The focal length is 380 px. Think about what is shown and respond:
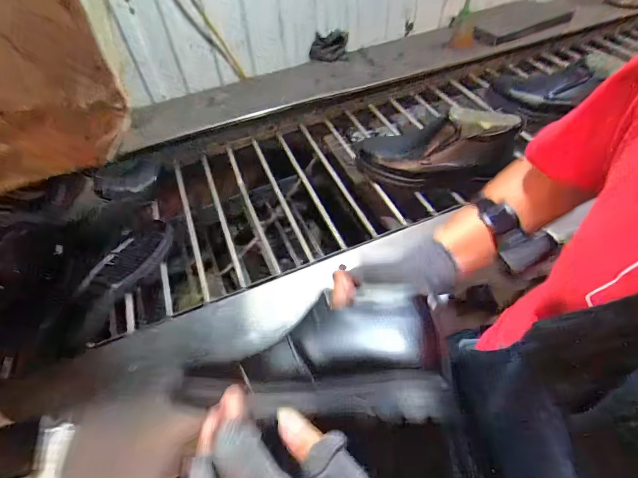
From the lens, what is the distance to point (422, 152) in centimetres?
72.1

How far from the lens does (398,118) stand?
1019 mm

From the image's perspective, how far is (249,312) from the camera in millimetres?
594

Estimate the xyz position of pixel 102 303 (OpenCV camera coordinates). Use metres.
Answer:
(-0.377, 0.112, 0.658)

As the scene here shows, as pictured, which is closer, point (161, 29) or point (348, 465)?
point (348, 465)

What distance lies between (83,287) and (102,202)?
0.162m

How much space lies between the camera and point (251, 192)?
3.367 feet

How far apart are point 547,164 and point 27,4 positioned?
0.477 meters

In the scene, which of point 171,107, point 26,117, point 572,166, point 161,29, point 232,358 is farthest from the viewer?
point 171,107

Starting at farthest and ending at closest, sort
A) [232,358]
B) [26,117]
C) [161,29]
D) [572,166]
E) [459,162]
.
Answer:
1. [161,29]
2. [459,162]
3. [232,358]
4. [572,166]
5. [26,117]

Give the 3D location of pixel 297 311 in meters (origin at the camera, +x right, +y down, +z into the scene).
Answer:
(-0.034, 0.117, 0.607)

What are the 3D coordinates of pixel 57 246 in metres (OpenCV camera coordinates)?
(-0.460, 0.013, 0.662)

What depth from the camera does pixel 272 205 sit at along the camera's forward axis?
3.422 feet

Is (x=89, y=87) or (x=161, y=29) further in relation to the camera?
(x=161, y=29)

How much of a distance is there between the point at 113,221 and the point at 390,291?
22.23 inches

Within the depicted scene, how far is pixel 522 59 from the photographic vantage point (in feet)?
3.487

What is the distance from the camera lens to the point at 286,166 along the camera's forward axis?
3.286 feet

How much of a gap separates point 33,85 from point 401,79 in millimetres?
875

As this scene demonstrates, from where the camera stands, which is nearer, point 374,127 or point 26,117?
point 26,117

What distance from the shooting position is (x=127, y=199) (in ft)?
2.475

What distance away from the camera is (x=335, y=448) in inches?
9.72

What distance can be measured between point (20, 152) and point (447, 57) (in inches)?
40.31

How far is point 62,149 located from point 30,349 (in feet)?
1.352
